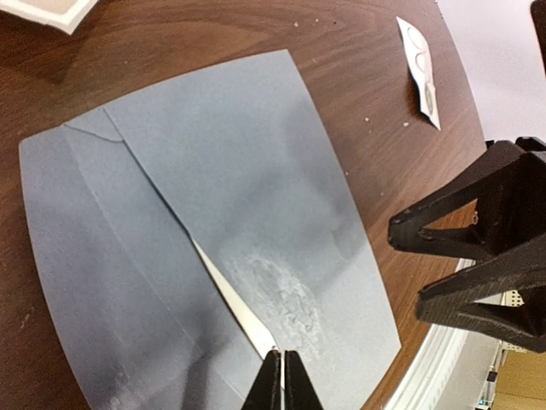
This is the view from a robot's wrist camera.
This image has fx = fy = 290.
Q1. In terms of distance to the camera, which is greater: point column 476, row 397 or point column 264, row 120?
A1. Point column 476, row 397

Q2. For this image, determine the depth of point column 55, row 107.
A2. About 7.0 cm

Q3. what depth is point column 256, row 52 at
A3. About 12.2 cm

Q4. What's the z-distance of point column 125, row 126 from the camera?
A4. About 8.5 cm

